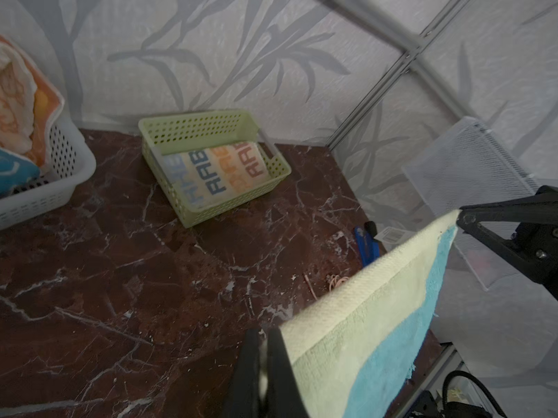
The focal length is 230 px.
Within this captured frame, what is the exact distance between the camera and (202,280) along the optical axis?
43.4 centimetres

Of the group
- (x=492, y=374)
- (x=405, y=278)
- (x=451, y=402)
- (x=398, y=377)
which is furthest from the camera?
(x=492, y=374)

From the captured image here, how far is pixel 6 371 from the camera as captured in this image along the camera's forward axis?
262 mm

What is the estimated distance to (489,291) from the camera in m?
0.653

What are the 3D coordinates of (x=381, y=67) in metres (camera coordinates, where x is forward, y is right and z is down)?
(0.748, 0.315, -0.411)

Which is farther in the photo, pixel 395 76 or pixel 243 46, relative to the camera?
pixel 395 76

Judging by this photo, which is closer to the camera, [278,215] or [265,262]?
[265,262]

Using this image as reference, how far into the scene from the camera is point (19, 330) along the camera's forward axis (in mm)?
283

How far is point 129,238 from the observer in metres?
0.403

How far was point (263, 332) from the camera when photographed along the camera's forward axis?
1.470 feet

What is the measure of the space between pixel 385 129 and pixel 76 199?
86.5 cm

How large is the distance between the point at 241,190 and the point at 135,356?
360mm

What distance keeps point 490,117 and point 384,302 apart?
0.706 m

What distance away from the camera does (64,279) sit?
33.0 centimetres

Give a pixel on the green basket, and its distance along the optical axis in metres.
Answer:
(186, 123), 0.516 metres

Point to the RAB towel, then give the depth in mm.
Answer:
(223, 170), 563 mm

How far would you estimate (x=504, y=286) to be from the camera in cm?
63.0

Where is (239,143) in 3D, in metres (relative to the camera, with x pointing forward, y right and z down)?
(0.612, -0.105, -0.161)

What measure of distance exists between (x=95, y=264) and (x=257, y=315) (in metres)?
0.292
